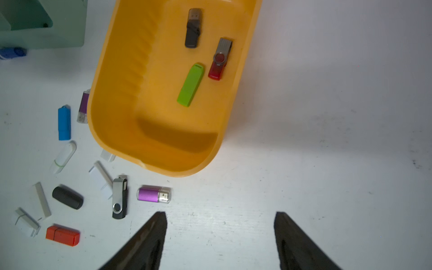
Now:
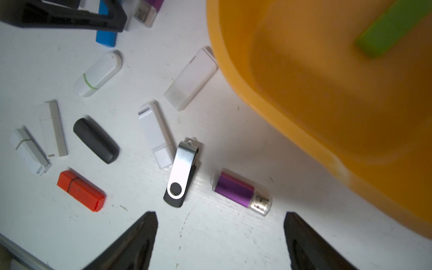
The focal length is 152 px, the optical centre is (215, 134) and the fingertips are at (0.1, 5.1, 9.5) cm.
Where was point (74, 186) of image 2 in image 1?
[57, 233]
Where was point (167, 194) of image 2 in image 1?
[113, 213]
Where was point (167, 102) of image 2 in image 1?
[103, 159]
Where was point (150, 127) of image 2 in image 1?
[96, 177]
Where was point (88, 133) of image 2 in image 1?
[62, 194]
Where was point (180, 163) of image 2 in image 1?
[116, 191]
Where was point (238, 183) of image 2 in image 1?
[149, 190]
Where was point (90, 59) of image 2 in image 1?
[57, 151]
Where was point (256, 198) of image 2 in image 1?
[160, 194]
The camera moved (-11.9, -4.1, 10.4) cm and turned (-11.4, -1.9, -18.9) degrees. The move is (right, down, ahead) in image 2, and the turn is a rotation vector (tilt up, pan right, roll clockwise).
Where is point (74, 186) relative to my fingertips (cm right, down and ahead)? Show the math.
In image 1: (57, 233)
Lens distortion: small, but non-square pixels can throw off triangulation
Estimated depth ≈ 15.6 cm
Right of the camera ≈ -14.5 cm
Down from the camera ≈ 5.0 cm
Offset = (right, down, depth) − fingertips = (-14.5, 5.0, 15.6) − (0.1, 5.1, 9.5) = (-14.6, -0.1, 6.1) cm
Would the fingertips close on that exact spot? no
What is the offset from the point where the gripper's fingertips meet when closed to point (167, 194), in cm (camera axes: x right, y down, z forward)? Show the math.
In image 1: (113, 213)
Lens distortion: small
Without the rotation = (113, 213) rotated by (11.4, 1.9, 18.9) degrees = (112, 145)
Disparity in x = 112 − 167 = -55 px
Pixels from centre = 112 − 215 = -103 px
Depth = (focal length × move right − pixels from centre × move ahead) / disparity = (152 × (-11.9) − (-103) × 10.4) / (-55) = (-1808.8 − (-1071.2)) / (-55) = -737.6 / (-55) = 13.4 cm
Right of the camera ≈ -4.3 cm
Down from the camera ≈ 5.0 cm
Offset = (right, down, depth) − fingertips = (-4.3, 5.0, 13.4) − (0.1, 5.1, 9.5) = (-4.4, -0.1, 3.9) cm
Would the fingertips close on that exact spot? no
